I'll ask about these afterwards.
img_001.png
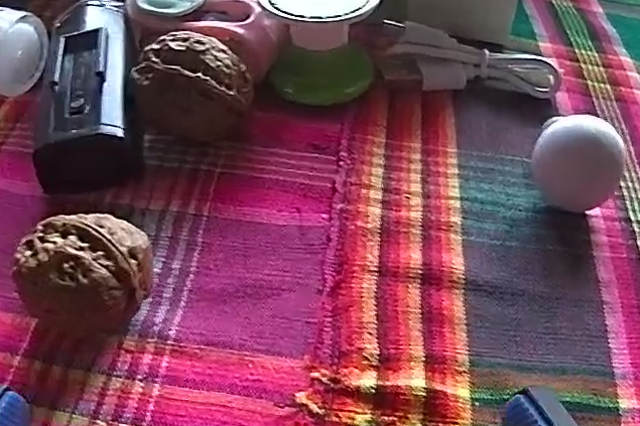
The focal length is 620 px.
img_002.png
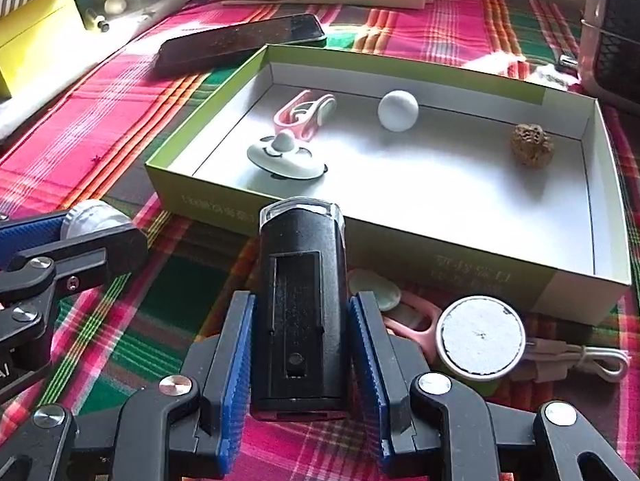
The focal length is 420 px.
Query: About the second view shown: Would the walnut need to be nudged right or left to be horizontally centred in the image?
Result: left
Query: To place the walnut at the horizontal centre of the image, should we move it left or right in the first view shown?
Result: right
